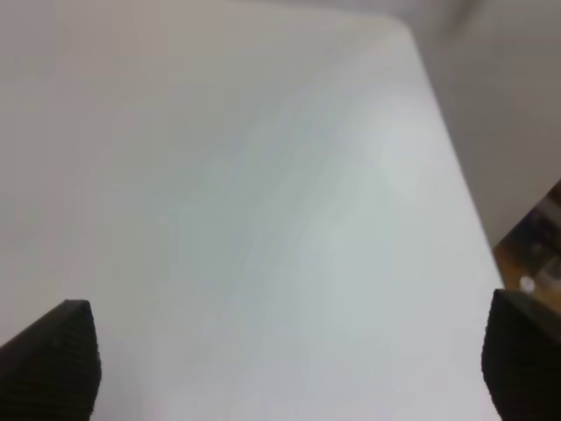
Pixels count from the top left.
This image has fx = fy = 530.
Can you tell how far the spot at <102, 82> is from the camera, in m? 0.459 metres.
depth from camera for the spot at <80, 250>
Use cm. 35.5 centimetres.
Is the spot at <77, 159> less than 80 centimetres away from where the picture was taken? Yes.
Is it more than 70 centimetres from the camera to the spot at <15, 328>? No.
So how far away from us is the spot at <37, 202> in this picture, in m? 0.373 metres.
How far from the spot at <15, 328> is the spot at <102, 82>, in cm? 22.9 centimetres.
